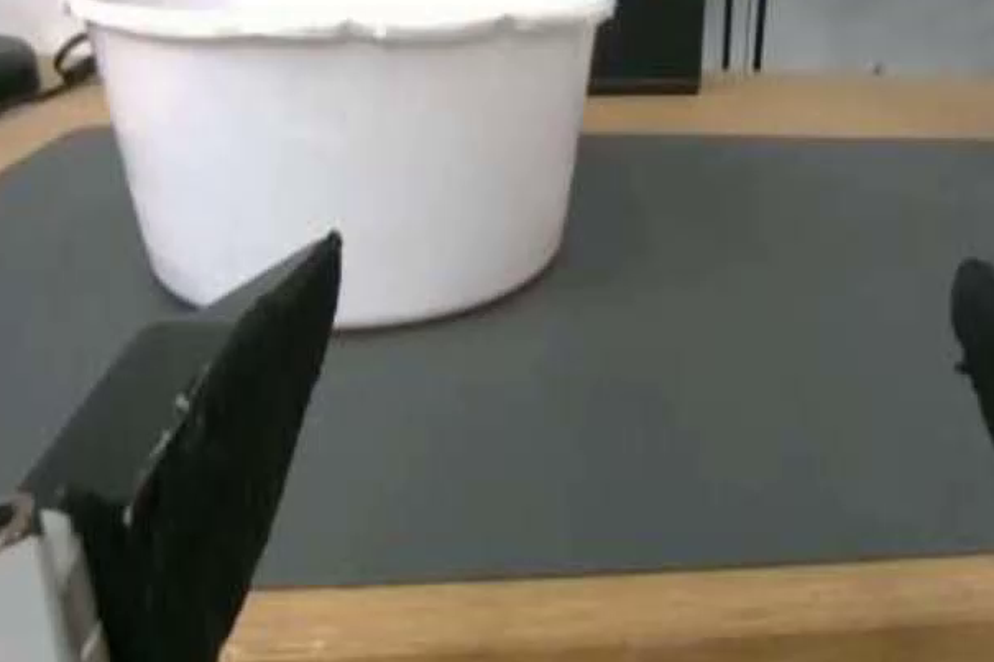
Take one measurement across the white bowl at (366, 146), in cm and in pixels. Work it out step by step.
Real size ~ 18.0 cm
Endpoints: (122, 154), (575, 141)
Apparent size = sqrt((575 - 122)**2 + (154 - 141)**2) = 453 px
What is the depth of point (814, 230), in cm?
43.9
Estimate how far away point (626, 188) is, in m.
0.487
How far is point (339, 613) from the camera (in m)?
0.208
